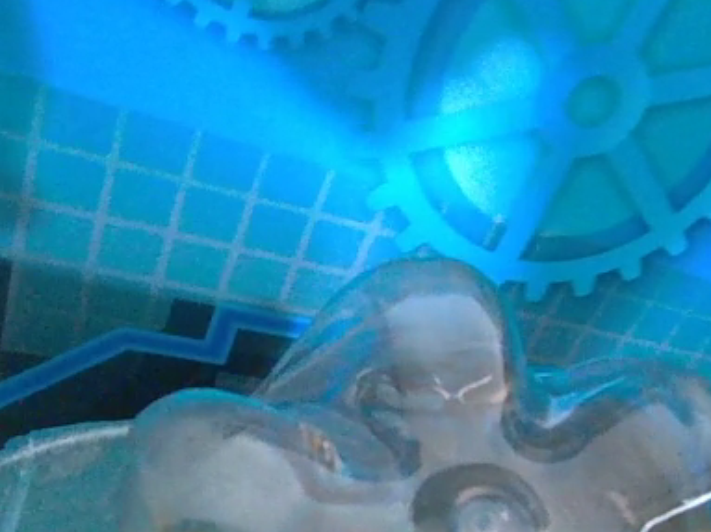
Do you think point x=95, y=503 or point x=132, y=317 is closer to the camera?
point x=95, y=503
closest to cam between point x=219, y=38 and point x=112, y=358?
point x=219, y=38
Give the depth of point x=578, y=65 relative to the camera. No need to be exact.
about 16 inches
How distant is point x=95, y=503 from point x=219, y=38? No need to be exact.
about 9 inches
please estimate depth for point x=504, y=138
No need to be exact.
about 17 inches
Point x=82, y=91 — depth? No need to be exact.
about 15 inches
